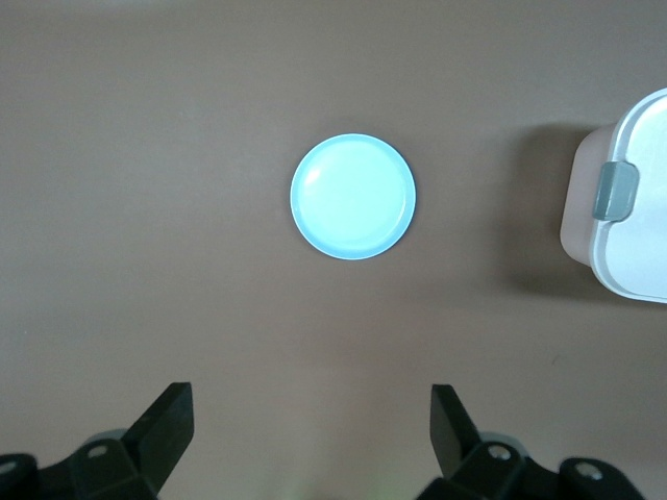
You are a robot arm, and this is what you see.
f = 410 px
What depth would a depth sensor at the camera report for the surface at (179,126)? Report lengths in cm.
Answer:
approximately 61.5 cm
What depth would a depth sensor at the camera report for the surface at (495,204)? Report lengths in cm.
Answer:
approximately 60.9 cm
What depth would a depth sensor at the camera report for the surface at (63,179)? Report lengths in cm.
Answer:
approximately 63.8 cm
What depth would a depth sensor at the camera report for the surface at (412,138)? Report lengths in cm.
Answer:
approximately 60.0 cm
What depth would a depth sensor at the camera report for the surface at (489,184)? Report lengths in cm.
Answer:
approximately 60.5 cm
